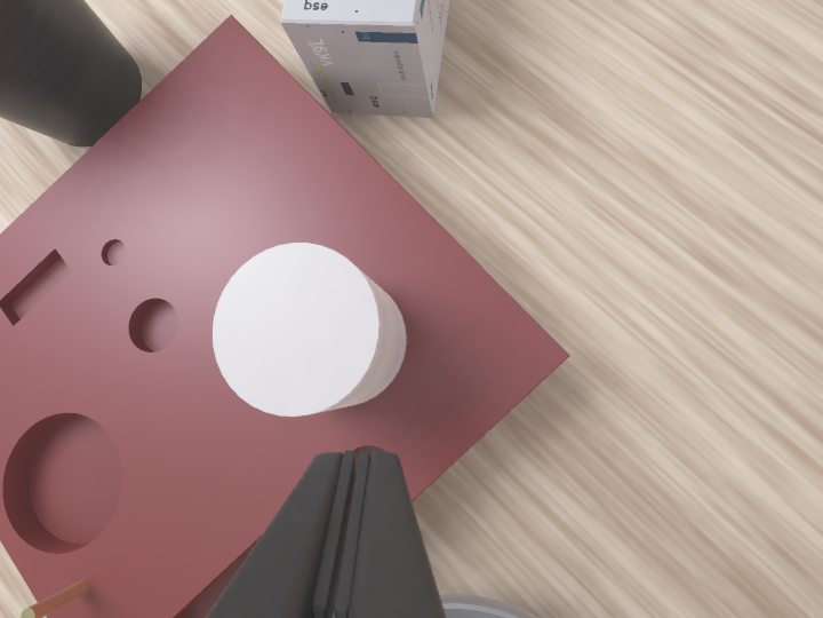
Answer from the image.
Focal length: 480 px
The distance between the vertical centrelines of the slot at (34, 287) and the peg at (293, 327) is 5.2 inches.
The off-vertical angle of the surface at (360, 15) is 88°.
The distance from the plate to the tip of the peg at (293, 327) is 1.8 inches.
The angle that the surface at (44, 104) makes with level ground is 83°.
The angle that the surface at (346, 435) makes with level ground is 0°.
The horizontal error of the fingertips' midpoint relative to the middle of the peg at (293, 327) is 1.6 inches.
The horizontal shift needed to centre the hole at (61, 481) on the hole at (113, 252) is 3.6 inches.
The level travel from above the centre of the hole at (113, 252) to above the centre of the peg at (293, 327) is 4.1 inches.
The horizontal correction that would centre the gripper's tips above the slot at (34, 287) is 6.5 inches.
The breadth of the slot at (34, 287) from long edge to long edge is 0.5 inches.
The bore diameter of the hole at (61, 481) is 2.0 inches.
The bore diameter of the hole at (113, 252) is 0.4 inches.
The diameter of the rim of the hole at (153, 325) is 0.8 inches.
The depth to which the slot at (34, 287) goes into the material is 0.2 inches.
